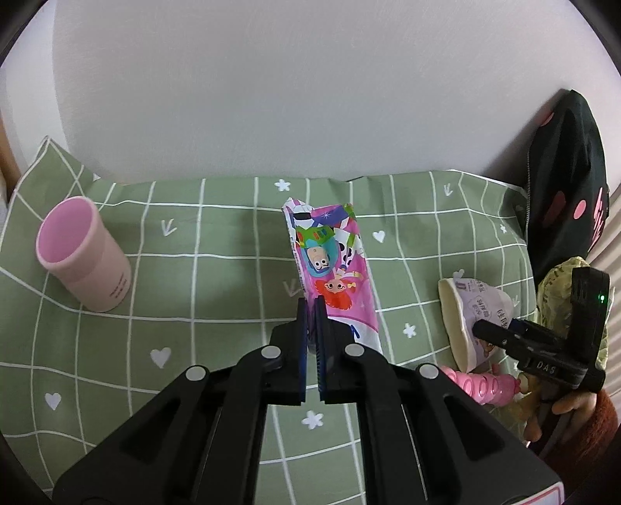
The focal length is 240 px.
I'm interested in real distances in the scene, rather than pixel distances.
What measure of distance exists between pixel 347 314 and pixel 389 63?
192 mm

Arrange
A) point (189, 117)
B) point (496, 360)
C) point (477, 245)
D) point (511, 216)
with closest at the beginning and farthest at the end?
point (189, 117) < point (496, 360) < point (477, 245) < point (511, 216)

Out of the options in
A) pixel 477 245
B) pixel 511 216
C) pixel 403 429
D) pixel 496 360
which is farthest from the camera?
pixel 511 216

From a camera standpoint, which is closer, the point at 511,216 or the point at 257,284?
the point at 257,284

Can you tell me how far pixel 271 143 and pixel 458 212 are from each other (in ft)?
0.73

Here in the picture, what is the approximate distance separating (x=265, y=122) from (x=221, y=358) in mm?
187

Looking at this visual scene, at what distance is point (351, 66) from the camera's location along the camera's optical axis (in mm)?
144

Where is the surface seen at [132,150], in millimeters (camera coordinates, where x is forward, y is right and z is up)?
(160, -165, 93)

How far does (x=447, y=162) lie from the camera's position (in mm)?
245

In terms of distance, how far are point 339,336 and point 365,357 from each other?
17 millimetres

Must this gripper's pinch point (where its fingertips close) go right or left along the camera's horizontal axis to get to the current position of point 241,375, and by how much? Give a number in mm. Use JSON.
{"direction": "left", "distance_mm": 21}

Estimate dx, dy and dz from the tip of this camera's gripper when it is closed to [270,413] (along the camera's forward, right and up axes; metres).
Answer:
(0.002, -0.027, -0.075)

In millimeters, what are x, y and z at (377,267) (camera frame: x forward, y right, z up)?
(219, 64, -16)

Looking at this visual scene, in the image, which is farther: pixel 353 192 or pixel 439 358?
pixel 353 192

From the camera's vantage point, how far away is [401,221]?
0.25m

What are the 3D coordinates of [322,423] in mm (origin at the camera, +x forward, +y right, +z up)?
(137, 9, -123)

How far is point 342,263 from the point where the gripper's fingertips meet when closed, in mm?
33

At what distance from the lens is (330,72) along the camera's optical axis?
0.15 m

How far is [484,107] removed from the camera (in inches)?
6.79

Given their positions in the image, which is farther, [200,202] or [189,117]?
[200,202]

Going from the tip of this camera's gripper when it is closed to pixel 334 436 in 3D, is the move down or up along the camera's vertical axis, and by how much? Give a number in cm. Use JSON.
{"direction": "down", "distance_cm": 10.0}

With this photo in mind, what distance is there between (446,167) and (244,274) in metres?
0.27

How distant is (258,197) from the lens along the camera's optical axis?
21.5cm

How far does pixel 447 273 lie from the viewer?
233 millimetres

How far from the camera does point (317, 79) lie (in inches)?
5.97

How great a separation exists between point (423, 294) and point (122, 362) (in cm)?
27.1

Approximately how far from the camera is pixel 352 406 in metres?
0.15
